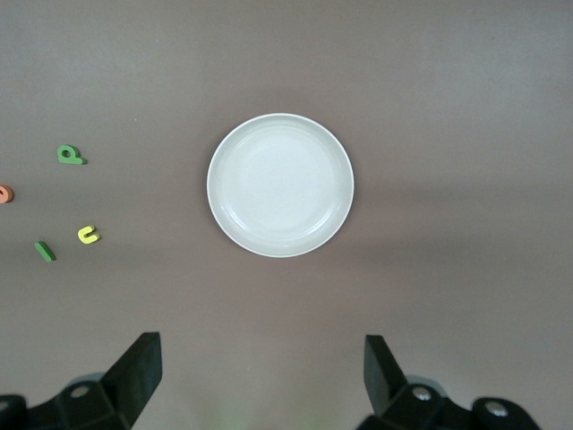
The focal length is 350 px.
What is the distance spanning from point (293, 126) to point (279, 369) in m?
0.393

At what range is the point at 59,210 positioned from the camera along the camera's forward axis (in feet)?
1.621

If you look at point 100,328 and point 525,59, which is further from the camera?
point 100,328

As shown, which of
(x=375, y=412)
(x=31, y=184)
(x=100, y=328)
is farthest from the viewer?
(x=100, y=328)

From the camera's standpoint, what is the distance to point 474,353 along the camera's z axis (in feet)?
1.875

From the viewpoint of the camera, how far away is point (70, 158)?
0.467 m

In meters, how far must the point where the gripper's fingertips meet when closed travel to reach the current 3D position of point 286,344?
0.427

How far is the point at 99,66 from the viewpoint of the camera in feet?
1.454

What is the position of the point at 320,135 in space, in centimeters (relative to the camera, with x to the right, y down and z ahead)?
(4.2, -10.6, 45.6)

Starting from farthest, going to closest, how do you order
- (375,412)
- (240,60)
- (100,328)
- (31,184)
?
(100,328) > (31,184) > (240,60) > (375,412)

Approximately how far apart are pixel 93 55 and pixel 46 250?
28.5 cm

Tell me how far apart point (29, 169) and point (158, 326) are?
0.966ft

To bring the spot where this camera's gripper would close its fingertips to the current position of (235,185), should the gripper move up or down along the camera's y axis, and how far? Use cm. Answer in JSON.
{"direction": "up", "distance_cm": 10.2}

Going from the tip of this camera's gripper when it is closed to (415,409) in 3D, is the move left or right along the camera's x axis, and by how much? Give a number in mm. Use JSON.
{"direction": "right", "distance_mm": 47}

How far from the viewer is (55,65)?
1.449ft

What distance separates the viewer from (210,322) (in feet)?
1.805

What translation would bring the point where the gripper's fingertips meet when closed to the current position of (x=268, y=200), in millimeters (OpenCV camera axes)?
(-18, -83, 328)

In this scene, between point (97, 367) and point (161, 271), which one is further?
point (97, 367)

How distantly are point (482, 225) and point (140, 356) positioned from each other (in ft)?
1.694

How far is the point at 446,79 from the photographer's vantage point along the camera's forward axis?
1.498 ft

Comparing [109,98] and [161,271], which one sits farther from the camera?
[161,271]

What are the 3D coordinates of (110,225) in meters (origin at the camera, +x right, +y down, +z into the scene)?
(-0.260, 0.013, 0.502)

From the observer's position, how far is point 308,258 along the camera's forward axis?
522 mm

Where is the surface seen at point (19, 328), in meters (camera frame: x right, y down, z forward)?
(-0.428, 0.178, 0.545)

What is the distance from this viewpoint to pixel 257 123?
0.448 metres

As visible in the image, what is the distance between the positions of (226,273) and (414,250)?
11.33 inches

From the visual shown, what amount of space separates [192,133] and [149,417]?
19.46 inches
